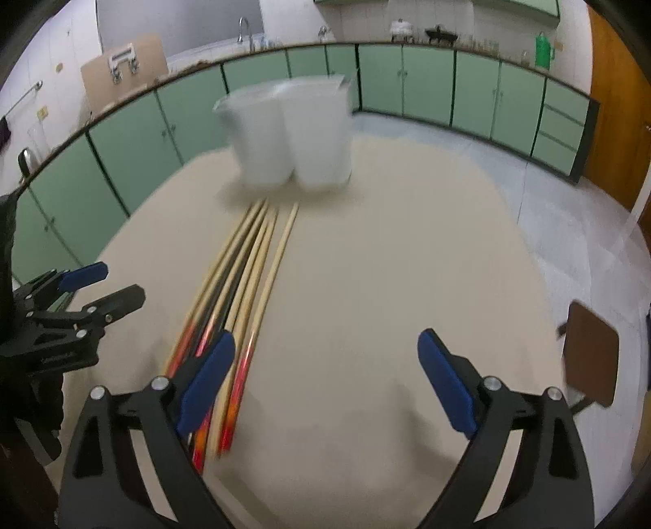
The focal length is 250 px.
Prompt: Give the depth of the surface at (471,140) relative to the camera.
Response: ~160.6 centimetres

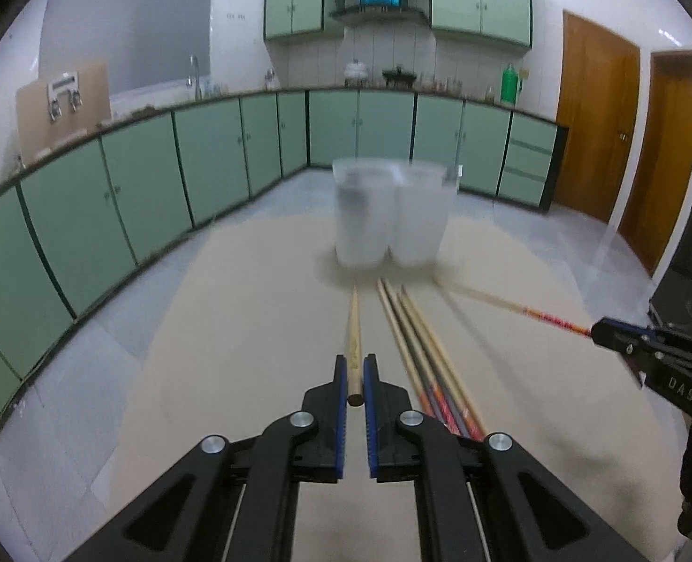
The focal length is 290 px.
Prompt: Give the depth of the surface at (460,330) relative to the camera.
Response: ~29.3 centimetres

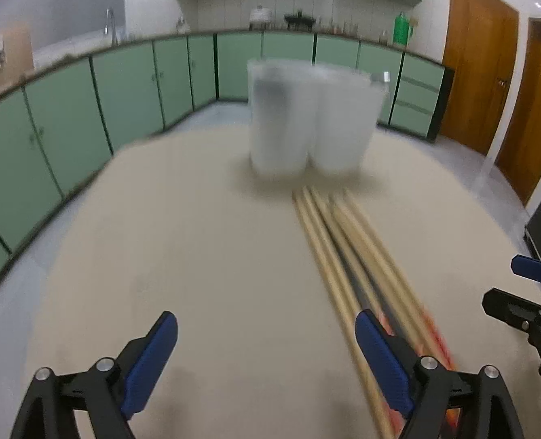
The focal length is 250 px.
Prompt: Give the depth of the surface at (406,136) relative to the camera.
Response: ~189.5 centimetres

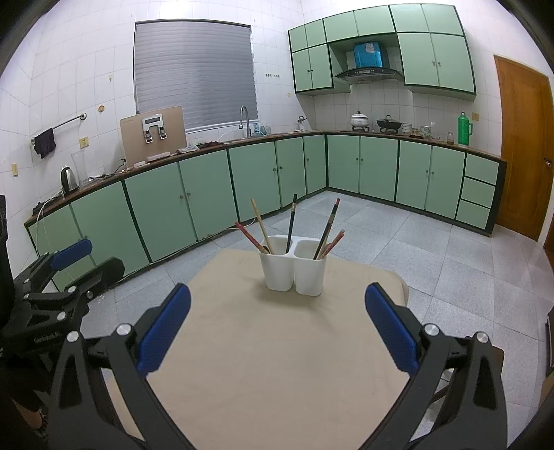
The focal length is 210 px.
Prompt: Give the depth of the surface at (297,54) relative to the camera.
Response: ~221.0 centimetres

